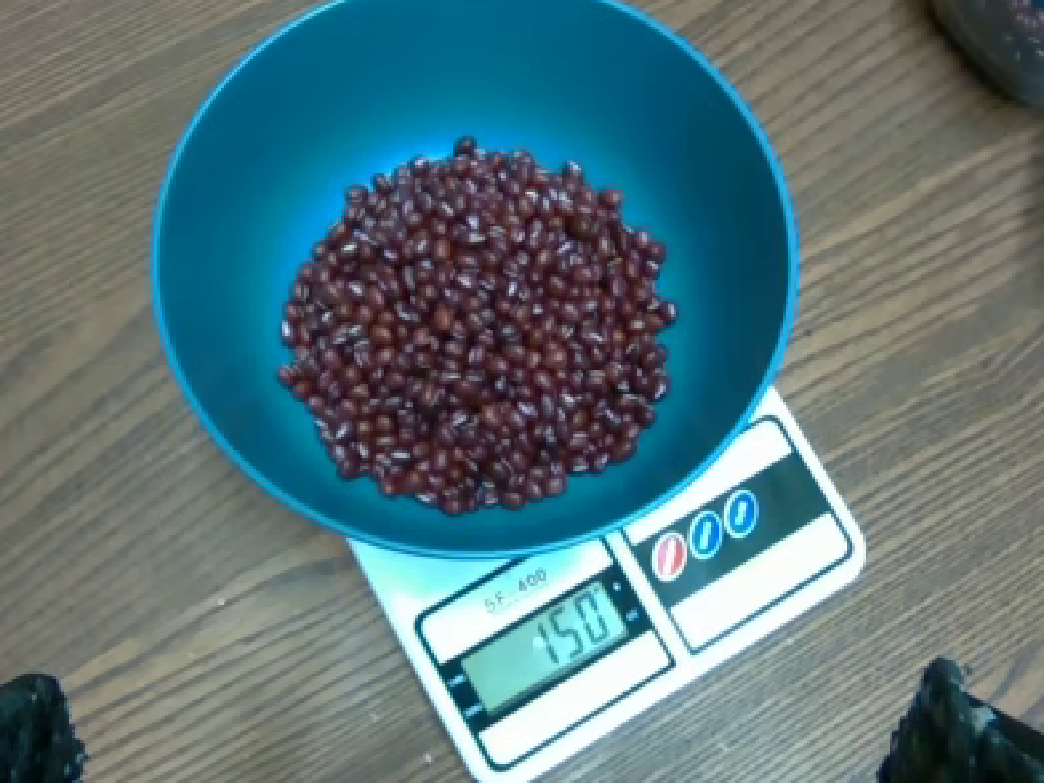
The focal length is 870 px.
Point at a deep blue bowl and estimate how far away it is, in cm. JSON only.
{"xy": [510, 59], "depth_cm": 27.2}
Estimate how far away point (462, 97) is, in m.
0.28
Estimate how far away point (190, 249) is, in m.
0.23
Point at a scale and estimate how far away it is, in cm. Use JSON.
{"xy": [557, 635], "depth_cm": 28.0}
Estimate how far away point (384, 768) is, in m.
0.28
